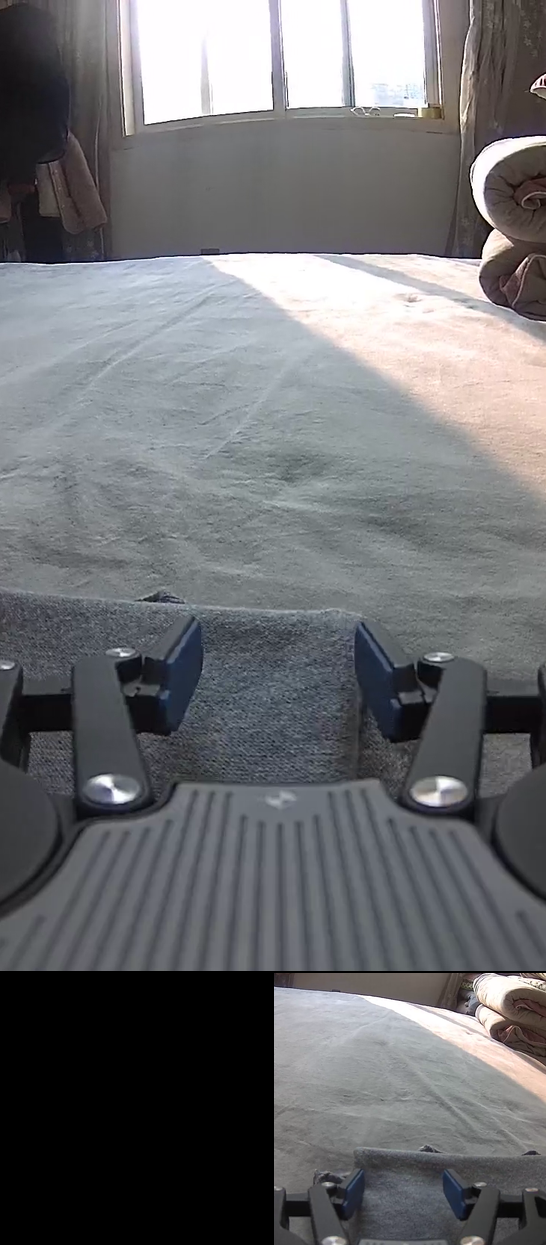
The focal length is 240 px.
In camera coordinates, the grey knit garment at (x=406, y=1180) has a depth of 0.182 m.
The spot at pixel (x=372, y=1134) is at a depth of 0.253 m.
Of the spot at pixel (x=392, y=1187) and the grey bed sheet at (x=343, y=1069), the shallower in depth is the spot at pixel (x=392, y=1187).
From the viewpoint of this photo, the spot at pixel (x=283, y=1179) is 0.174 m away.
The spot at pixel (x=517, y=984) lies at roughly 0.793 m from the camera.
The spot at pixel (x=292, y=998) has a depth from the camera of 0.864 m.
